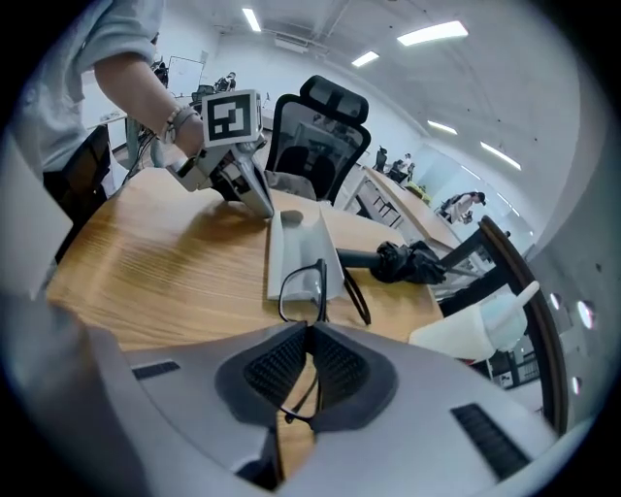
[INFO] depth of the surface at x=305, y=176 (cm): 76
[INFO] the surface at x=185, y=315 distance to camera (cm): 12
[INFO] further back: the surface at x=442, y=301 or the surface at x=361, y=256: surface at x=442, y=301
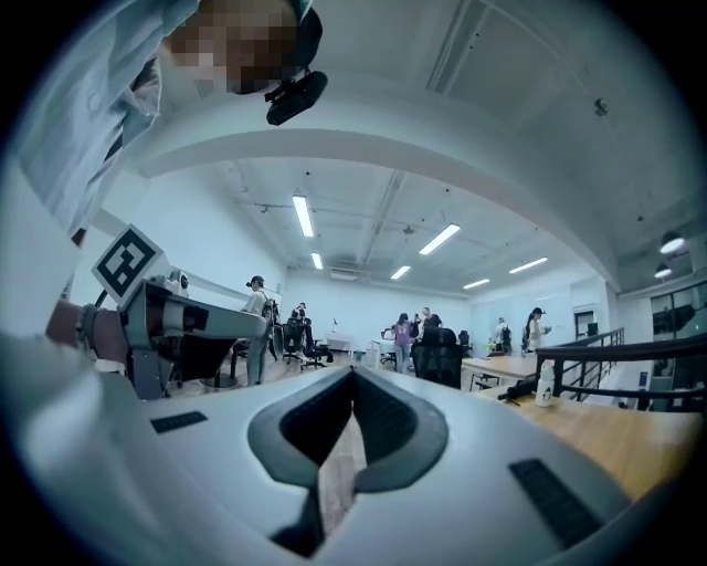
[INFO] depth of the surface at x=316, y=206 (cm): 336
[INFO] the surface at x=472, y=248 distance to camera (cm): 453
[INFO] further back: the surface at x=304, y=297 or the surface at x=436, y=244: surface at x=304, y=297
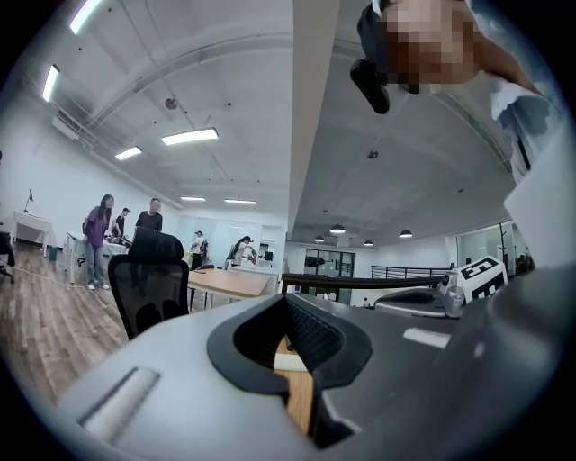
[INFO] depth of the surface at x=245, y=191 (cm): 572
[INFO] the surface at x=185, y=276 distance to camera (cm): 77
[INFO] further back: the surface at x=202, y=156 or the surface at x=339, y=281: surface at x=202, y=156
